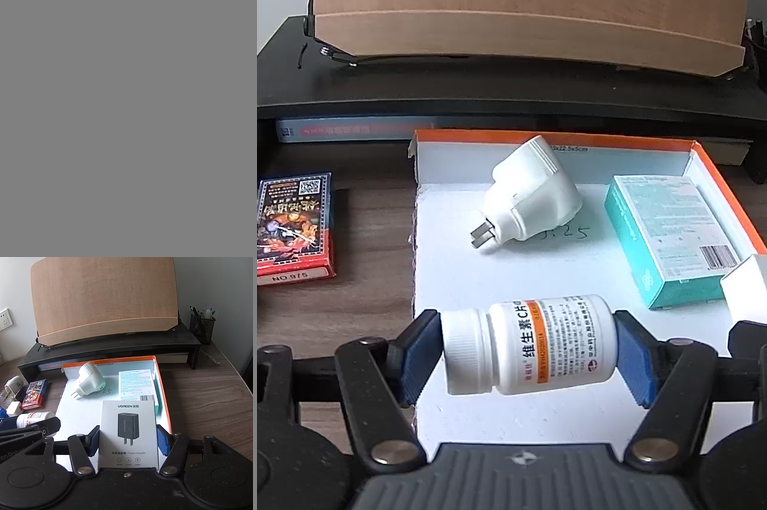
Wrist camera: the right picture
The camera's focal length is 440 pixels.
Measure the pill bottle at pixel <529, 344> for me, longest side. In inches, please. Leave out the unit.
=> 2.1
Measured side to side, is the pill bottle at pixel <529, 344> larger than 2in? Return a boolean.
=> False
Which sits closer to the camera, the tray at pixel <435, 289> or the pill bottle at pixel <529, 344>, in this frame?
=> pill bottle
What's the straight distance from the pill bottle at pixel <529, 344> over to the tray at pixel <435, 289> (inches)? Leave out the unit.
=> 6.0
